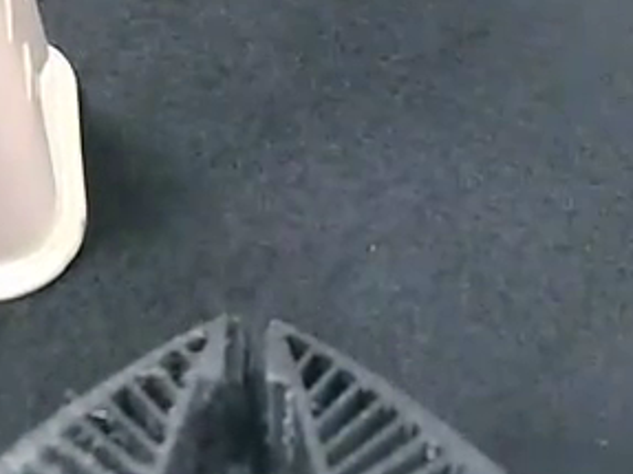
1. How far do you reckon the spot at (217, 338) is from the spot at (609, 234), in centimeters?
11.7 centimeters
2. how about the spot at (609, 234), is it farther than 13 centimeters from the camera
yes
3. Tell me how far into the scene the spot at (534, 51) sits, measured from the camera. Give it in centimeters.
24.5 centimeters
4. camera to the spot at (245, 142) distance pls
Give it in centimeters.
23.0 centimeters
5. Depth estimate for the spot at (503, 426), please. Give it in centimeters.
19.6 centimeters
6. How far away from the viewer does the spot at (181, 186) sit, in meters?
0.223 meters
